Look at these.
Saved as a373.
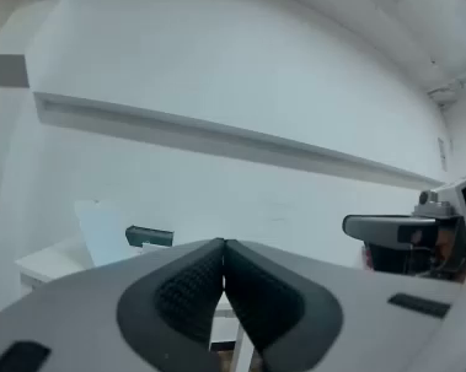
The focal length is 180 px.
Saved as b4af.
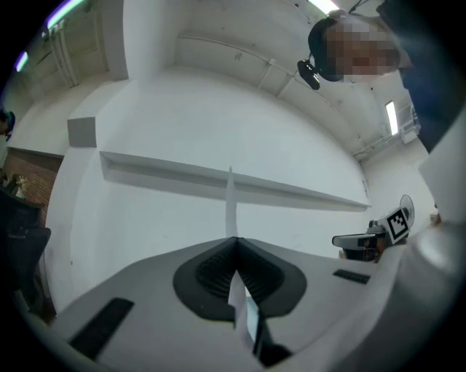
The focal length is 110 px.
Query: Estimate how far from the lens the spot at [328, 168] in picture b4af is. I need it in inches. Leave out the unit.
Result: 47.7
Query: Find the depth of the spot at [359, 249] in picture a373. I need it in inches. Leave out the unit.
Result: 60.0
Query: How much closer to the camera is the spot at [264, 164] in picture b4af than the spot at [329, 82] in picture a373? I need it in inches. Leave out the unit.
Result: 19.3
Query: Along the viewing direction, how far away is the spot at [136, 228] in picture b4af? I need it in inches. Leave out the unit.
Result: 20.8
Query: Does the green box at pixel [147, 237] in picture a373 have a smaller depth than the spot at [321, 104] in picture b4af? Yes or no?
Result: yes
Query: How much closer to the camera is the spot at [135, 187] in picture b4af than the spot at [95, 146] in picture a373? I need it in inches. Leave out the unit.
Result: 12.5
